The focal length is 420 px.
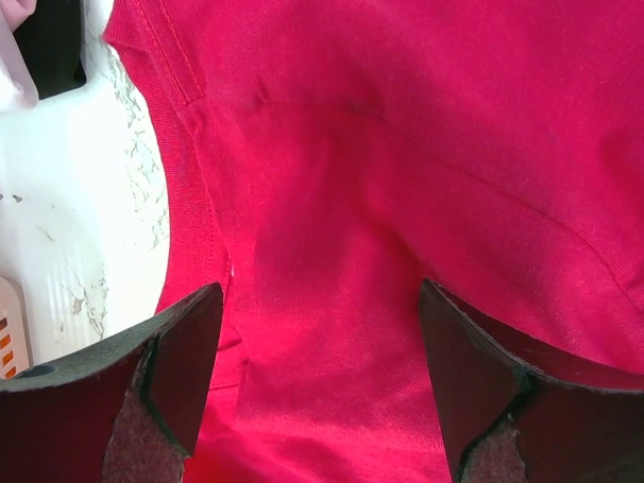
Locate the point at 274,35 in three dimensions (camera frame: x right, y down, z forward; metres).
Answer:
(-0.014, -0.063, 0.126)

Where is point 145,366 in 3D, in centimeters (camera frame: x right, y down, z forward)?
(-3.6, 2.6, 8.5)

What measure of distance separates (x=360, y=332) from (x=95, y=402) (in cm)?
10.4

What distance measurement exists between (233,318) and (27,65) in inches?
5.04

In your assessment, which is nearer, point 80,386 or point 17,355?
point 80,386

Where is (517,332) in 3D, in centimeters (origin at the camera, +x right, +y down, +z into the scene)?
(4.6, 2.1, 9.7)

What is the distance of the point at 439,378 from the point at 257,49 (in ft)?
0.38

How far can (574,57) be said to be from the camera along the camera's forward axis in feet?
0.37

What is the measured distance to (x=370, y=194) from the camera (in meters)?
0.14

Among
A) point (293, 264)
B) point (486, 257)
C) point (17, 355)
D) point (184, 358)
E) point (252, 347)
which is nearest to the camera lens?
point (184, 358)

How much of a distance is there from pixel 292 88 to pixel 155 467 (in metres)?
0.11

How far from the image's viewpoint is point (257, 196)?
0.518 ft

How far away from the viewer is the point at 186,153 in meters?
0.16

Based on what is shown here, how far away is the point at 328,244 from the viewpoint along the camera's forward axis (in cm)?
15.2

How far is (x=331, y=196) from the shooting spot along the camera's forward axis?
0.483 ft

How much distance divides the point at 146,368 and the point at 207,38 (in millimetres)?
105

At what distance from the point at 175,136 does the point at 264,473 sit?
17.1 centimetres

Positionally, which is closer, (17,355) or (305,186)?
(305,186)

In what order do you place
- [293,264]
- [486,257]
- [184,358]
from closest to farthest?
[184,358]
[486,257]
[293,264]

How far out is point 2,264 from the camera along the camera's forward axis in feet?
0.74

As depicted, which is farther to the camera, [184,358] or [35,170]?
[35,170]

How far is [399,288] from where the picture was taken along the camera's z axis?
5.84 inches

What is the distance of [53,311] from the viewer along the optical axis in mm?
226
